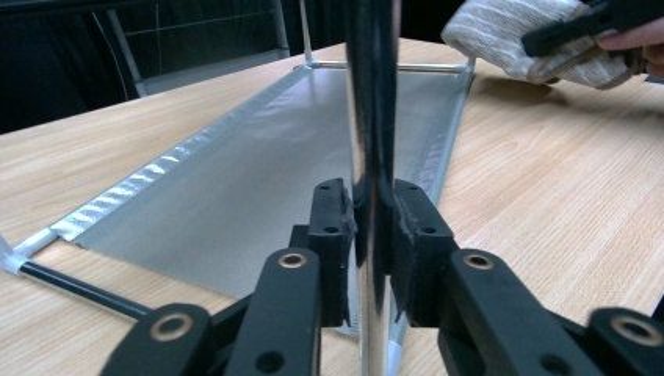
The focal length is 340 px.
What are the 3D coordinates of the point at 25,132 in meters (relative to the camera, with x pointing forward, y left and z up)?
(0.439, 0.399, 0.073)

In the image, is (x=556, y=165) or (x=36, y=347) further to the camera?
(x=556, y=165)

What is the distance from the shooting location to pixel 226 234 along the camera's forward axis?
246 mm

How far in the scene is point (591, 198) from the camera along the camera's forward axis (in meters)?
0.25

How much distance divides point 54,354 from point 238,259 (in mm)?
105

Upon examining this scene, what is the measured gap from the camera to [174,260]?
22.9 cm

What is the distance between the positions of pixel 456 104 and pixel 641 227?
0.23m

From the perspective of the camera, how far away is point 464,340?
7.0 centimetres

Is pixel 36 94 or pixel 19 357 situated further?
pixel 36 94

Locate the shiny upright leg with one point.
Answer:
[373, 118]

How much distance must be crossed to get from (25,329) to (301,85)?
413 millimetres

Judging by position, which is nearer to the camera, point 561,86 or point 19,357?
point 19,357

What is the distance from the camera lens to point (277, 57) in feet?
6.01

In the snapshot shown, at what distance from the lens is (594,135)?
32.2cm

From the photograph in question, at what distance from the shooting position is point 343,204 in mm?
94

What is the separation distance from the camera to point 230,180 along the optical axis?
0.30 m

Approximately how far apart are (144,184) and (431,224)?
0.30 m

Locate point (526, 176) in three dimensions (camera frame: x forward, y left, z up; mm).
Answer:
(276, -158, 10)
